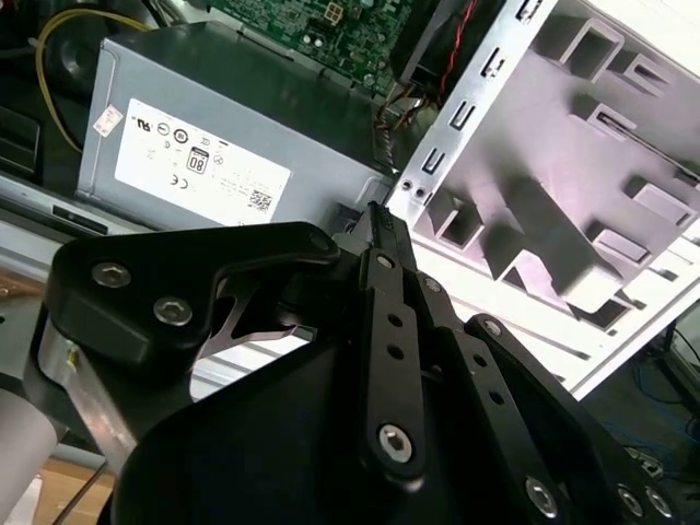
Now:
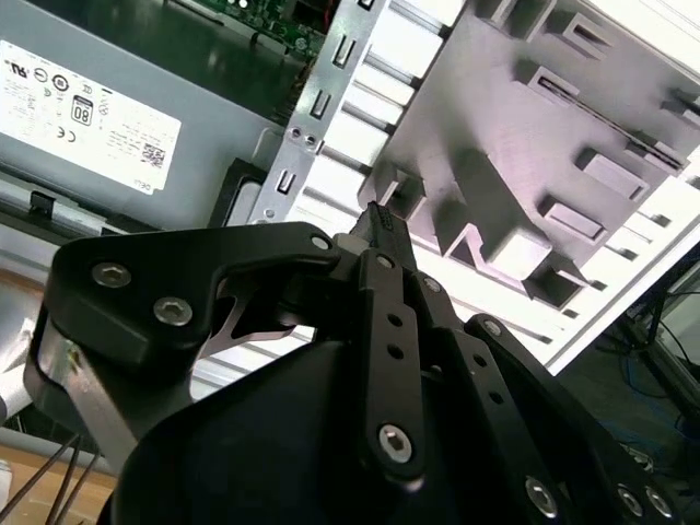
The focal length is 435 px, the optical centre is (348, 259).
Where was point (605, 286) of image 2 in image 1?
[644, 305]
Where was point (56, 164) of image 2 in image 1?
[165, 208]
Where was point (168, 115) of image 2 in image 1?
[279, 165]
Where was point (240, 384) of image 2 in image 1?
on the gripper
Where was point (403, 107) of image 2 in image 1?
hidden
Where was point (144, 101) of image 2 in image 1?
[258, 152]
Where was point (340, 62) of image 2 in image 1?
[457, 125]
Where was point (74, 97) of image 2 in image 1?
[192, 149]
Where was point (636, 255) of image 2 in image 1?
[676, 276]
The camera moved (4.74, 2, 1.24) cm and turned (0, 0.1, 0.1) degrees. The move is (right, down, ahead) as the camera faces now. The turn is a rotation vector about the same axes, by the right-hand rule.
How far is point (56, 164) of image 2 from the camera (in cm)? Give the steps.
Match in image 1: (165, 208)
Lens distortion: small
Without the rotation = (165, 208) rotated by (0, -0.1, -0.1) degrees = (164, 208)
Shift in x = 164 − 56 = 108 px
Pixels from centre = 164 − 348 = -184 px
Depth = (focal length × move right − pixels from centre × move ahead) / shift = (435 × 4.74 − (-184) × 1.24) / 108 = (2061.9 − (-228.16)) / 108 = 2290.06 / 108 = 21.2 cm
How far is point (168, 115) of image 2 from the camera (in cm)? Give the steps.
Match in image 1: (279, 165)
Lens distortion: small
Without the rotation = (279, 165) rotated by (0, -0.1, -0.1) degrees = (278, 165)
Shift in x = 278 − 168 = 110 px
Pixels from centre = 278 − 348 = -70 px
Depth = (focal length × move right − pixels from centre × move ahead) / shift = (435 × 4.74 − (-70) × 1.24) / 110 = (2061.9 − (-86.8)) / 110 = 2148.7 / 110 = 19.5 cm
